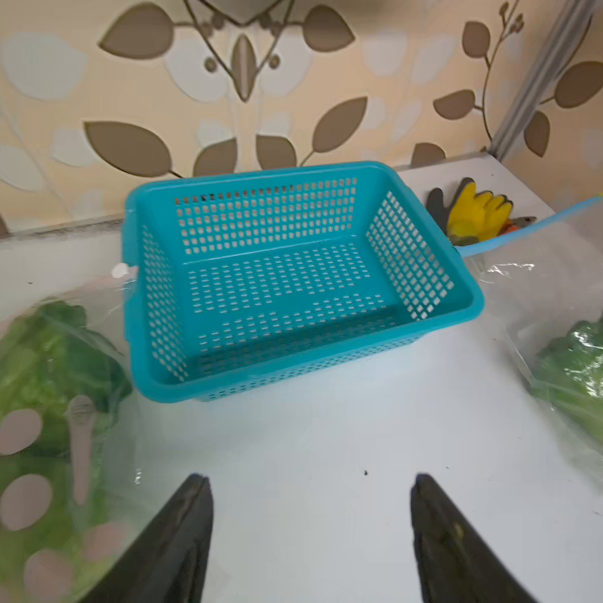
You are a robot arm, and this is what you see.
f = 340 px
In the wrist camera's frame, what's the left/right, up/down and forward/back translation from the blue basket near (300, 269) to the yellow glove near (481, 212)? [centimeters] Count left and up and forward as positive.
(-30.3, 9.7, 8.5)
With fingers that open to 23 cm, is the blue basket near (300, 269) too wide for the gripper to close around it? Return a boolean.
true
